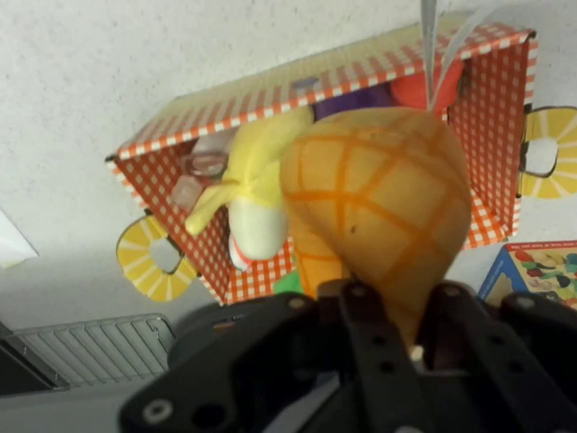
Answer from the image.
> What margin of depth does the point at (498, 215) have over the point at (552, 181)? Round it.
around 6 cm
> What margin of depth does the point at (149, 267) have over the point at (482, 304)? Round it.
around 21 cm
> What margin of depth does the point at (80, 261) have over the point at (213, 110)? Round it.
around 20 cm
> What margin of depth does the point at (559, 276) have over the pineapple at (377, 186)? Round it.
around 35 cm
